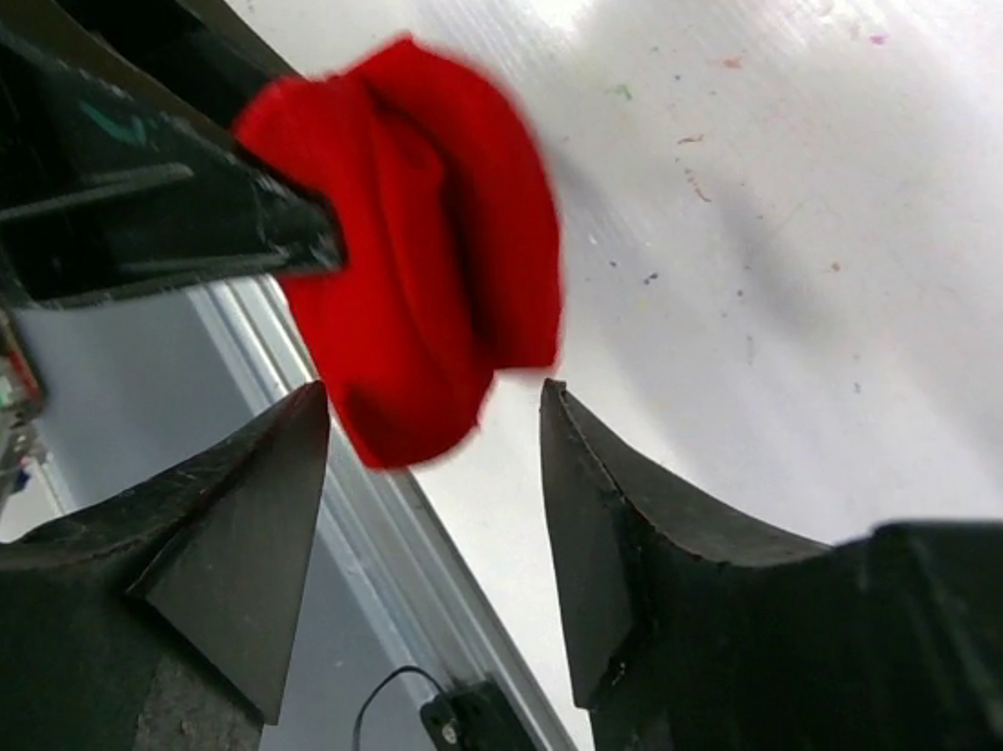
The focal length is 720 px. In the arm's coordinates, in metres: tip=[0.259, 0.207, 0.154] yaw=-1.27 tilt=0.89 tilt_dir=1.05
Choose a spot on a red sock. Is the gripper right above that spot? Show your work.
Red sock: pixel (445, 297)
Going straight down, the gripper lands at: (431, 399)
Gap right in the picture ≈ 0.006 m
Gap up in the picture ≈ 0.023 m
Picture right, in the arm's axes = (cos(yaw), sin(yaw)) = (cos(-1.27), sin(-1.27)) = (0.296, -0.955)
Picture up, in the arm's axes = (-sin(yaw), cos(yaw)) = (0.955, 0.296)
Move = gap right · picture right + gap up · picture up = 0.006 · (0.296, -0.955) + 0.023 · (0.955, 0.296) = (0.024, 0.001) m
New position = tip + move = (0.259, 0.207) + (0.024, 0.001) = (0.283, 0.208) m
Length of the move = √(0.024² + 0.001²) = 0.024 m
Lined up (within 0.02 m)? 0.024 ≥ 0.02, so no
